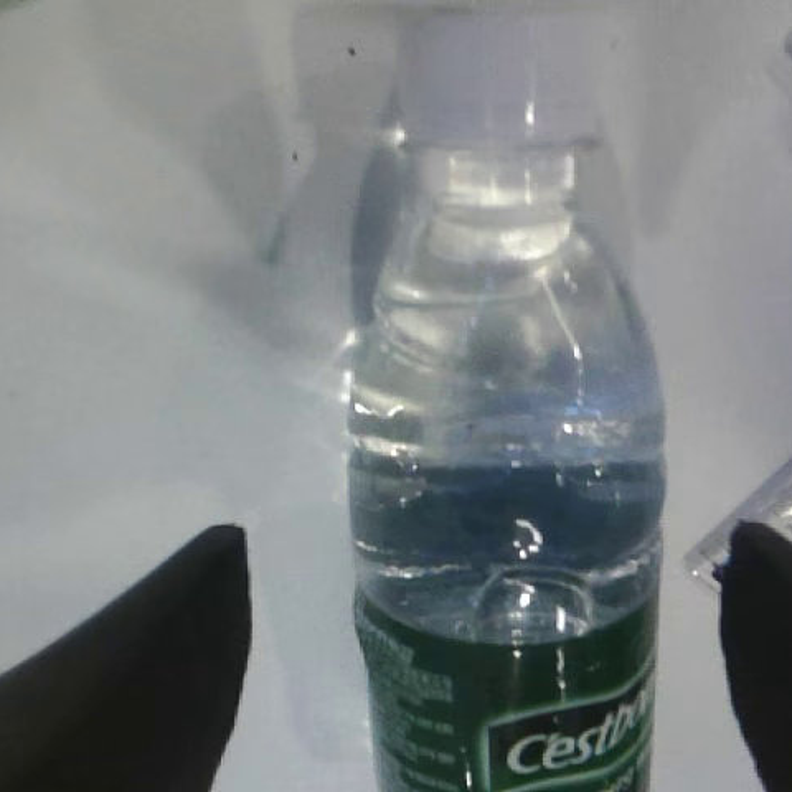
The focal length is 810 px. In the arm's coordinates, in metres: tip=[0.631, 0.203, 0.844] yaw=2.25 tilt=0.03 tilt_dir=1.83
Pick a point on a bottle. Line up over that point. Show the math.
Bottle: pixel (507, 413)
Where the gripper would land: (484, 532)
Offset right in the image ≈ 0.004 m
Offset up in the image ≈ 0.019 m
Image right, in the arm's axes = (cos(yaw), sin(yaw)) = (cos(2.25), sin(2.25)) = (-0.628, 0.778)
Image up, in the arm's axes = (-sin(yaw), cos(yaw)) = (-0.778, -0.628)
Move = offset right × image right + offset up × image up = 0.004 × (-0.628, 0.778) + 0.019 × (-0.778, -0.628) = (-0.017, -0.009) m
Goal = tip + move = (0.631, 0.203) + (-0.017, -0.009) = (0.614, 0.194) m
Distance to move = √((-0.017)² + (-0.009)²) = 0.019 m
Lined up already (within 0.02 m)? 0.019 < 0.02, so yes
